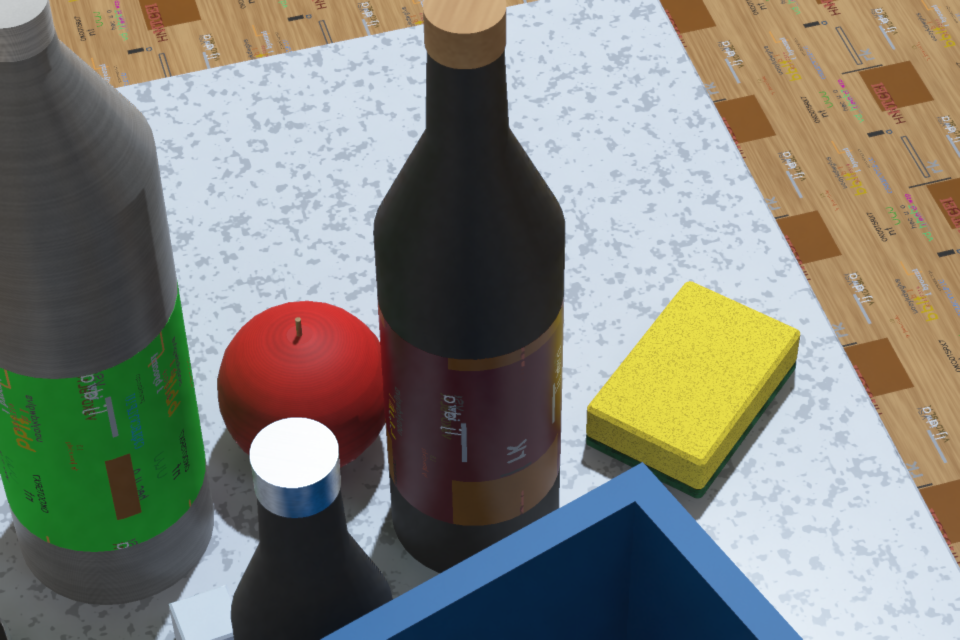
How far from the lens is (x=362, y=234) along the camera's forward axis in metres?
1.186

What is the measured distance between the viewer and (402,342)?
3.093 ft

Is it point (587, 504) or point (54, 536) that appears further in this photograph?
point (54, 536)

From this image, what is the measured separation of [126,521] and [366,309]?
0.202 meters

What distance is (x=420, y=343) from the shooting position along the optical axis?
934mm

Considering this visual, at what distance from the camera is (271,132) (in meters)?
1.235

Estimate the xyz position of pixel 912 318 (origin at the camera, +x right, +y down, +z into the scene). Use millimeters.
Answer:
(356, -1, 1943)

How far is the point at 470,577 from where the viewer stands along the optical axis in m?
0.840

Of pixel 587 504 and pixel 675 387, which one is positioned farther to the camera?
pixel 675 387

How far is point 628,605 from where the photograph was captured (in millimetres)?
912

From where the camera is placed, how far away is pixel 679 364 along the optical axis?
3.579 feet

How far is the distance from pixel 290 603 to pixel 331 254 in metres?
0.366

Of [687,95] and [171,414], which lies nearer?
[171,414]

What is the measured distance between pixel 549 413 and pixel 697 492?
115mm

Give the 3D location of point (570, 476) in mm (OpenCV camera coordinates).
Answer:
(41, 72, 1083)

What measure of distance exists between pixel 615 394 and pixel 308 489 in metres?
0.311

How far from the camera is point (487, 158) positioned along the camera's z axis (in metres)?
0.883
